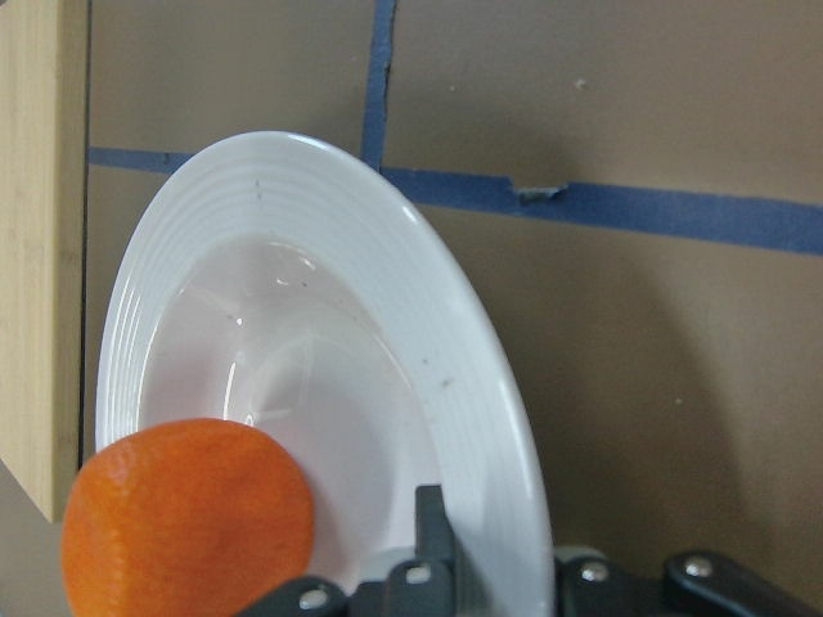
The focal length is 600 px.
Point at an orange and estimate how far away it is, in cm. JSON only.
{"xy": [189, 521], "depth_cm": 16.8}
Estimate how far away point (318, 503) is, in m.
0.20
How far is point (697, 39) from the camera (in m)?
0.13
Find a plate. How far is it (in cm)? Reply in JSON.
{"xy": [289, 301], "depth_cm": 19.3}
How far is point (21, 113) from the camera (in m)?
0.38
